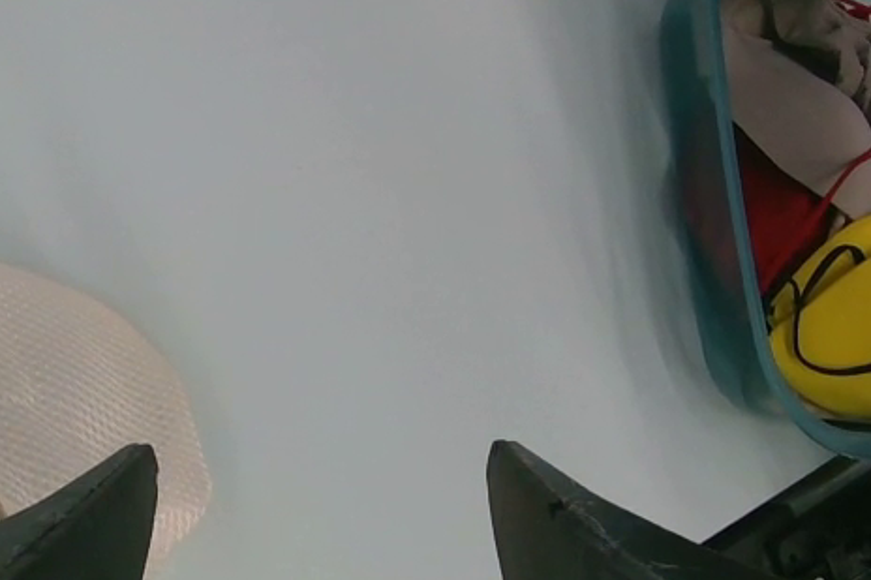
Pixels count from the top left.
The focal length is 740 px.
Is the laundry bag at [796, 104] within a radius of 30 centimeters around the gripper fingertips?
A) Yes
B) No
B
